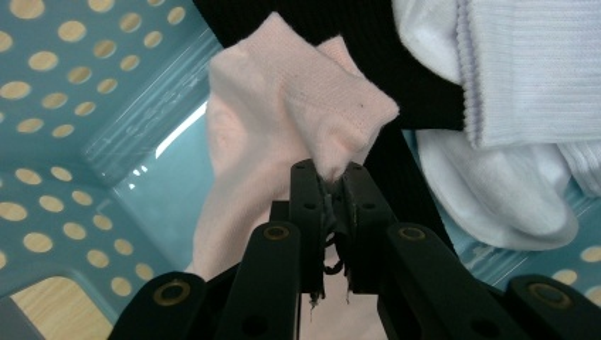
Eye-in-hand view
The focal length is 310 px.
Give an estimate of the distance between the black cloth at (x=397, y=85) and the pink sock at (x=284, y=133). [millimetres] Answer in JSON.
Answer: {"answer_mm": 50}
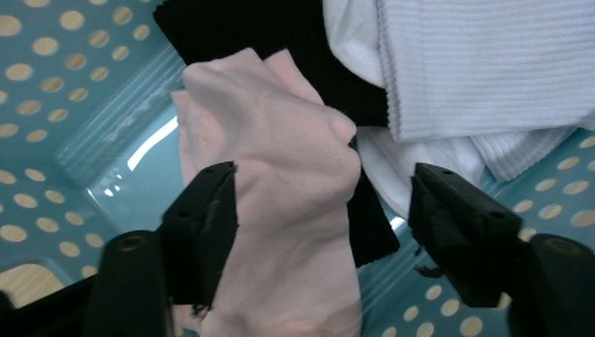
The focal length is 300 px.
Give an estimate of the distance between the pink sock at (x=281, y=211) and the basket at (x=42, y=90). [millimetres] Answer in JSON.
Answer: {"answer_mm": 126}
